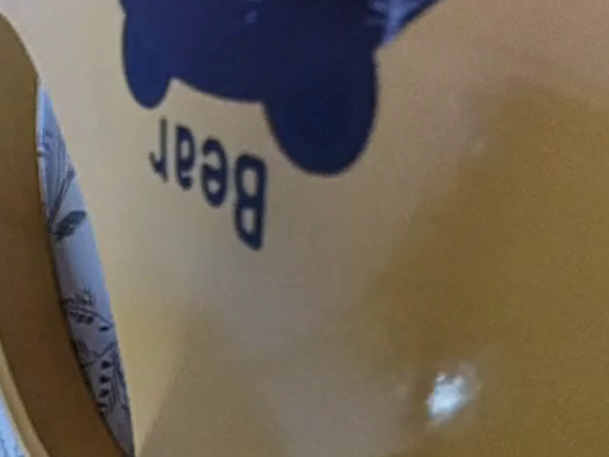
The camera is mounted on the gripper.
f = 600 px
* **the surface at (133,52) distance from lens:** 7.4cm
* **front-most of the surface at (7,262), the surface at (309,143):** the surface at (309,143)
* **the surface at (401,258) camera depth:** 5.8cm
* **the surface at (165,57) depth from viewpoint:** 7.0cm
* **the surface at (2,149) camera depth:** 16.9cm
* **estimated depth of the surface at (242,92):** 6.4cm
